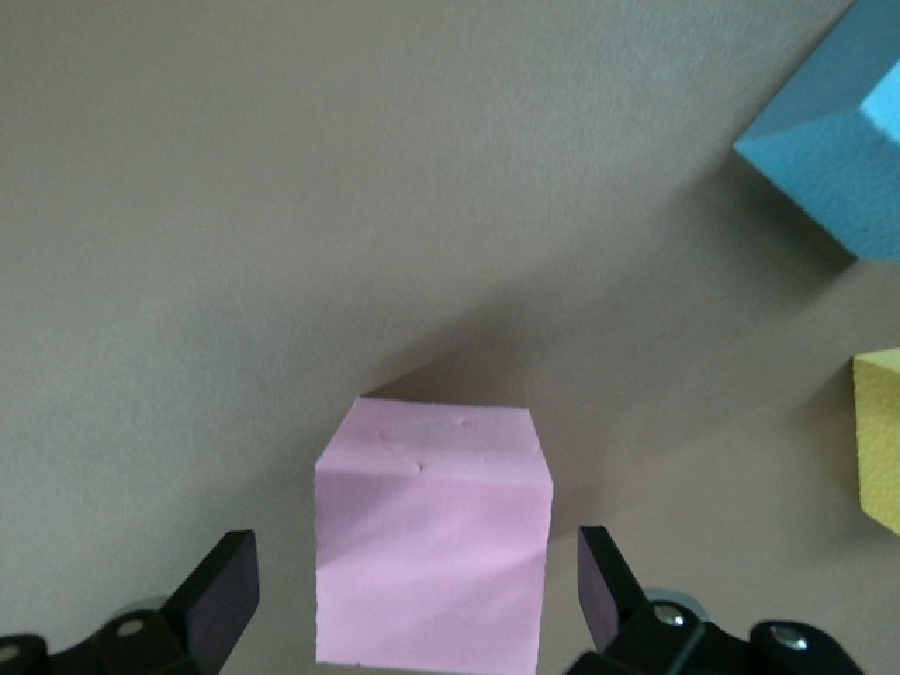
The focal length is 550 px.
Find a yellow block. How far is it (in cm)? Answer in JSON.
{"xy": [876, 371], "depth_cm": 17.9}
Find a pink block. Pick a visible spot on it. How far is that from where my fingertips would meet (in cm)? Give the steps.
Where the fingertips would meet: pixel (417, 537), depth ≈ 16.4 cm
Pink block: pixel (436, 492), depth ≈ 13.7 cm
Forward = object depth - fingertip depth = 13.7 - 16.4 = -2.7 cm
Right of the fingertips ≈ 0.7 cm
Down from the fingertips ≈ -2.1 cm
Straight-line distance = √(forward² + right² + down²) = √((-2.7)² + 0.7² + (-2.1)²) = 3.5 cm
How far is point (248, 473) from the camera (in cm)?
20.6
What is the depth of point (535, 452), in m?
0.157
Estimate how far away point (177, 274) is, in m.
0.191
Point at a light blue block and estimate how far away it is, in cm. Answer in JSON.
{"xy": [823, 141], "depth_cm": 14.1}
